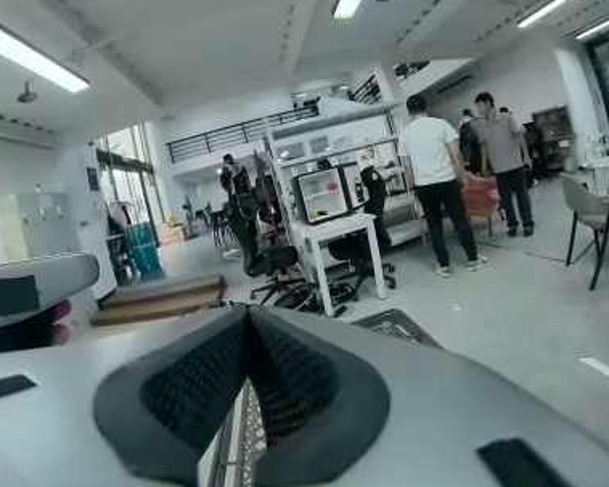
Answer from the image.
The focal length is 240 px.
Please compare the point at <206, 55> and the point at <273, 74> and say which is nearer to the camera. point at <206, 55>
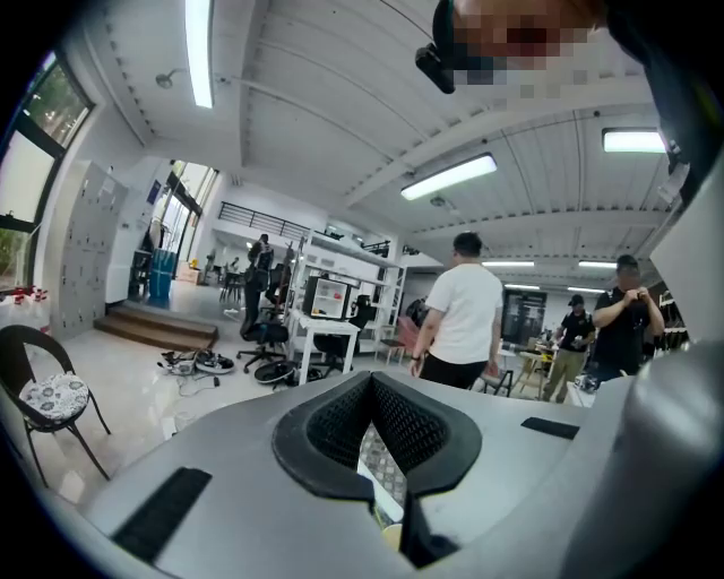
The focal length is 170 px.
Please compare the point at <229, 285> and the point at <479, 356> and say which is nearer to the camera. point at <479, 356>
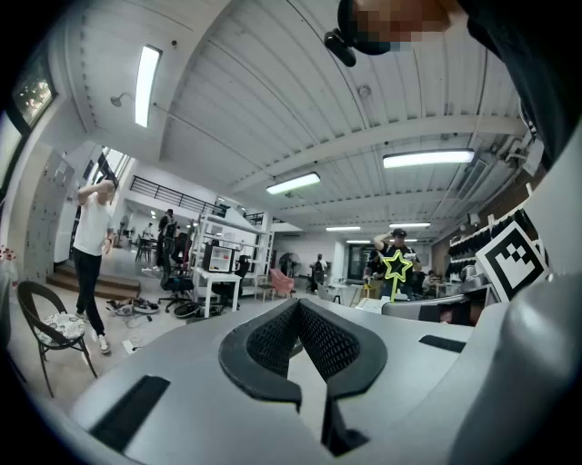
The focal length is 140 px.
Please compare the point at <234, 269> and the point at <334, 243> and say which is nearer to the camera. point at <234, 269>
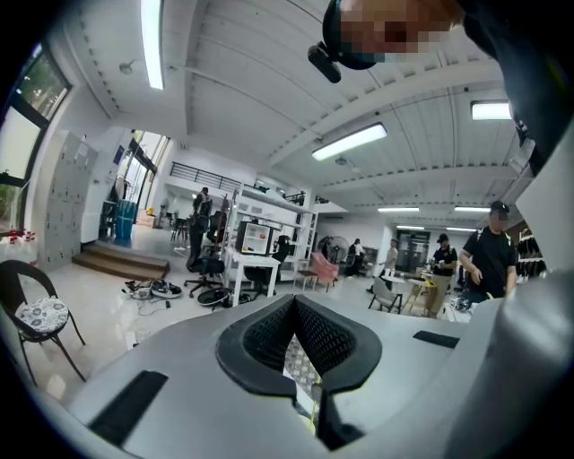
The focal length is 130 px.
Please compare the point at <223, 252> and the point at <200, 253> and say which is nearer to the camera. point at <200, 253>
